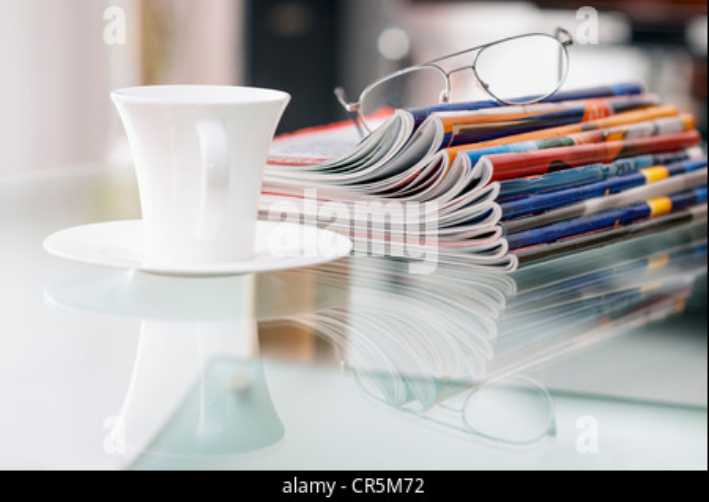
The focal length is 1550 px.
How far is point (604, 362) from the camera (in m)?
0.64
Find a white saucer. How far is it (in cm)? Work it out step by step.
Location: (265, 258)
Opposite edges: (44, 246), (350, 249)
Size in the image = √((350 − 44)² + (249 − 246)²) = 306 px
Real size ≈ 14.6 cm
Depth = focal length × real size ÷ size in the image = 1550 × 14.6 ÷ 306 = 74.0 cm
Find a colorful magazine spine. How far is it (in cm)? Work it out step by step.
Location: (591, 137)
Opposite edges: (459, 153), (692, 121)
Size in the image = √((692 − 459)² + (153 − 121)²) = 235 px
Real size ≈ 13.8 cm
Depth = focal length × real size ÷ size in the image = 1550 × 13.8 ÷ 235 = 91.0 cm
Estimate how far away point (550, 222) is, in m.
0.79
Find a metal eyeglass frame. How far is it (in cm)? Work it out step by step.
Location: (482, 85)
Opposite edges: (337, 98), (567, 54)
Size in the image = √((567 − 337)² + (98 − 54)²) = 234 px
Real size ≈ 14.4 cm
Depth = focal length × real size ÷ size in the image = 1550 × 14.4 ÷ 234 = 95.4 cm
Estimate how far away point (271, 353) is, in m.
0.63
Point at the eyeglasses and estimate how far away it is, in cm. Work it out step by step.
Location: (486, 66)
Opposite edges: (344, 104), (567, 54)
Size in the image = √((567 − 344)² + (104 − 54)²) = 229 px
Real size ≈ 13.5 cm
Depth = focal length × real size ÷ size in the image = 1550 × 13.5 ÷ 229 = 91.4 cm
